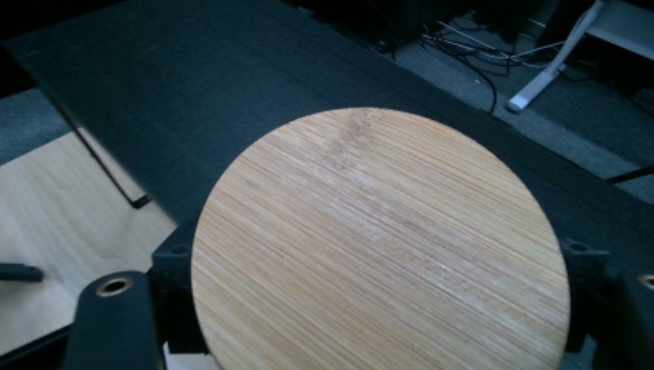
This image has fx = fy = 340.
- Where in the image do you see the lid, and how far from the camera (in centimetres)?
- <378, 247>, 6.8 cm
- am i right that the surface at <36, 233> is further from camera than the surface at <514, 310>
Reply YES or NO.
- YES
